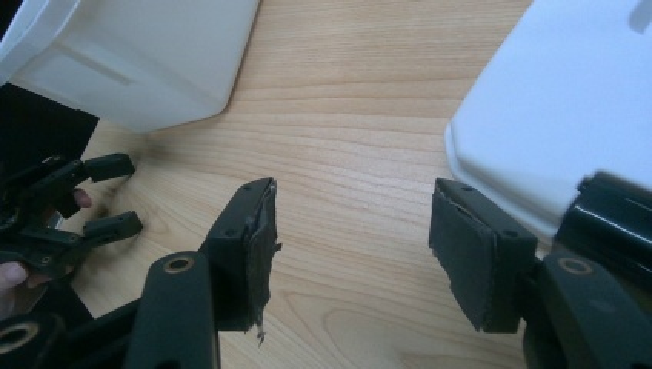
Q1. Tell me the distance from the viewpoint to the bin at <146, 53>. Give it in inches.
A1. 8.7 inches

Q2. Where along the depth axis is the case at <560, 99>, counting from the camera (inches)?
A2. 4.3 inches

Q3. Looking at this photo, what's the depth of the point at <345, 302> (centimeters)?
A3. 16.3 centimeters

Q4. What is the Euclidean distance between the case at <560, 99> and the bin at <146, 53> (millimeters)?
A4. 233 millimeters

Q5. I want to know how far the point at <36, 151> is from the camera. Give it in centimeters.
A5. 45.6 centimeters

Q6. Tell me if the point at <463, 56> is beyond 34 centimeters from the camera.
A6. no

